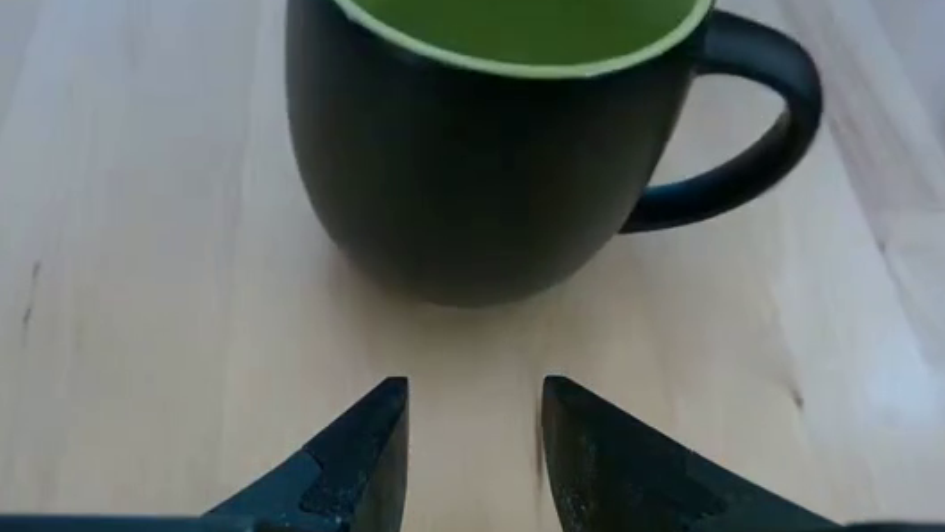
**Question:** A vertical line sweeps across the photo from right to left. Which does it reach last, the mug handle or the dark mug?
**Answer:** The dark mug.

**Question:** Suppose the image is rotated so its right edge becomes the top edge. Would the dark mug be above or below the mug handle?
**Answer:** Below.

